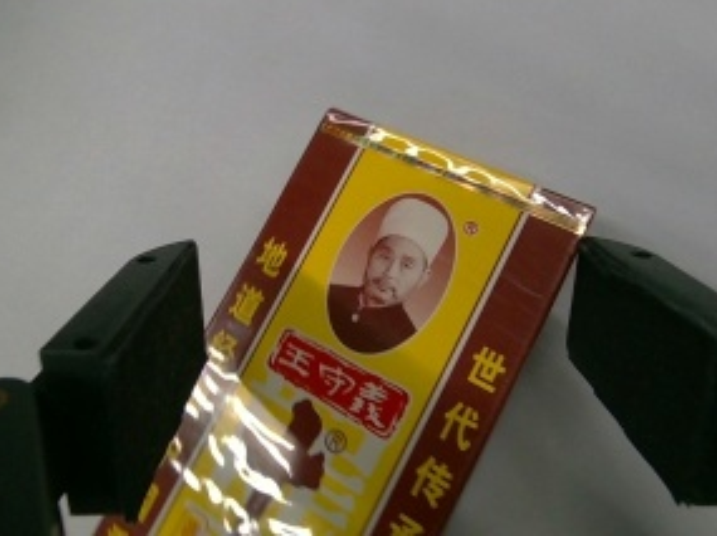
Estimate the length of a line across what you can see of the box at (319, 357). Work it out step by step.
True span: about 5.3 cm
Edges: (220, 308), (483, 439)
Span in the image = sqrt((483 - 220)^2 + (439 - 308)^2) = 294 px
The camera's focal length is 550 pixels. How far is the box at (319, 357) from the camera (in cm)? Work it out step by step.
Depth = focal length * true span / span in the image = 550 * 5.3 / 294 = 9.9 cm
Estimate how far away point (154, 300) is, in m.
0.075
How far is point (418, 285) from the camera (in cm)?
10.2
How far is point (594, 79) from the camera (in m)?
0.130
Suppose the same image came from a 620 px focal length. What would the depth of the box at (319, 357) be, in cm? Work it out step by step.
Depth = focal length * true span / span in the image = 620 * 5.3 / 294 = 11.2 cm
